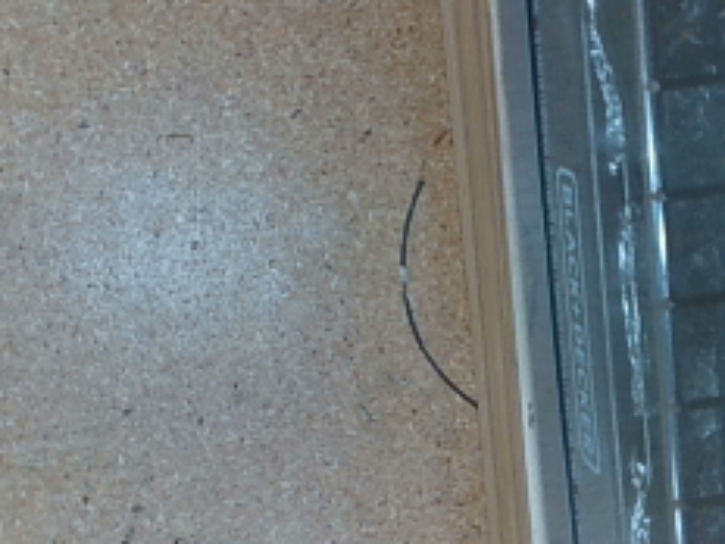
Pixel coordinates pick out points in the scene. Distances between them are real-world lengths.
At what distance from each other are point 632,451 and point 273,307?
12.1 centimetres

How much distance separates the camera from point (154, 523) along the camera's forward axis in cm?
30.2

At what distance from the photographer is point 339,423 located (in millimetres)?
301

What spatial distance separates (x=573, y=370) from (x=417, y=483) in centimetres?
10.7

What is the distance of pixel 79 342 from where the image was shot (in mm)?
287

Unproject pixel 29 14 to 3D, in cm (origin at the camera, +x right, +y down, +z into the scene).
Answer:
(-9.2, -7.1, 26.4)

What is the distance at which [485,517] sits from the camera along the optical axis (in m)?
0.31

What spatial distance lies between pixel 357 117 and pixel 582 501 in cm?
12.5

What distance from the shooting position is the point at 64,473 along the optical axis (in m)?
0.29

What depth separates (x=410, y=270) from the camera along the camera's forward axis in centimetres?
29.2

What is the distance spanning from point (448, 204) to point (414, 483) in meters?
0.09

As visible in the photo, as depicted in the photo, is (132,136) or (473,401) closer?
(132,136)

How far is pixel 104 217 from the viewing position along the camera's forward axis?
0.916ft

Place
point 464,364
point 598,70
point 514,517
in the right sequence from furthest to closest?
point 464,364, point 514,517, point 598,70

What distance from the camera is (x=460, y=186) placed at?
281 mm

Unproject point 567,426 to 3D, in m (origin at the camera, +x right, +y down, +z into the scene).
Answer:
(0.048, 0.036, 0.223)

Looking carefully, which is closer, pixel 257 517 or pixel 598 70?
pixel 598 70

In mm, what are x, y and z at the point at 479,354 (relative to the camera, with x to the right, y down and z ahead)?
(35, 25, 290)

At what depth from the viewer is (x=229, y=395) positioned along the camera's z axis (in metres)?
0.29

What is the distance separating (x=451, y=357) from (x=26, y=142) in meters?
0.14

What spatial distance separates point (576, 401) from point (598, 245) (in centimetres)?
3.8

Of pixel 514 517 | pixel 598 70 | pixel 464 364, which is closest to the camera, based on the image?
pixel 598 70
